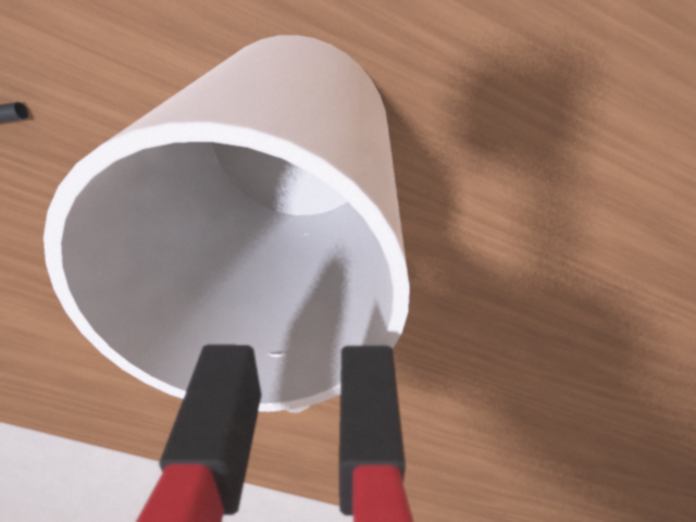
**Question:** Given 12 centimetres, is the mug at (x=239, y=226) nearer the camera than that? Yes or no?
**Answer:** no

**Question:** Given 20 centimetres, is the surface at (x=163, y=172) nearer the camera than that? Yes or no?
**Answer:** yes

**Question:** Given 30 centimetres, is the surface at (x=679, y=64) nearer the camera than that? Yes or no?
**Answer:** yes

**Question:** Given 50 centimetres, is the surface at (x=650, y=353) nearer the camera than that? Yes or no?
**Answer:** yes

